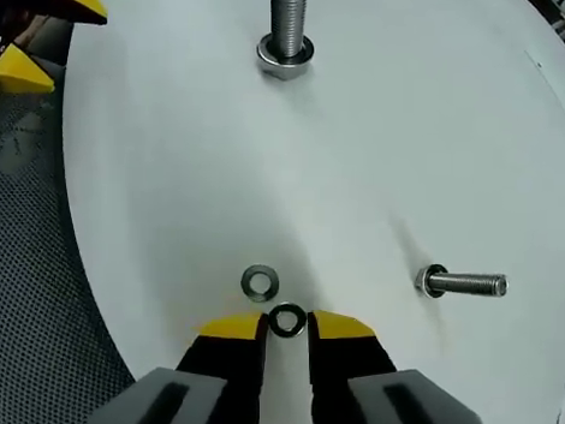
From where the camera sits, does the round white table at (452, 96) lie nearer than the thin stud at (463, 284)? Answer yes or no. No
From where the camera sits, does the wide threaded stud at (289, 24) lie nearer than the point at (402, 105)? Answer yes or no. Yes
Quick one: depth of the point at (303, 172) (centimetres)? 14.1
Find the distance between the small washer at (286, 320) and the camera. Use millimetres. 126
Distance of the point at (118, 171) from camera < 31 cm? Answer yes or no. Yes
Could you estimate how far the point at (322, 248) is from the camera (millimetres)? 133
